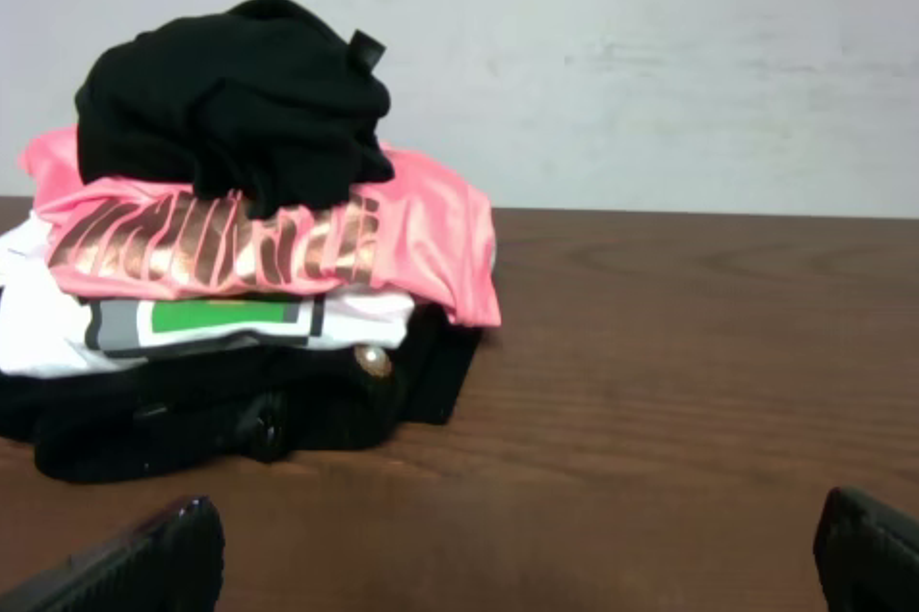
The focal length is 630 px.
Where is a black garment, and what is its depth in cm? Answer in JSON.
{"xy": [230, 104], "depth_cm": 29.3}
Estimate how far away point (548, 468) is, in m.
0.329
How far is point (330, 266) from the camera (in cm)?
32.5
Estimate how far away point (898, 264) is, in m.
0.537
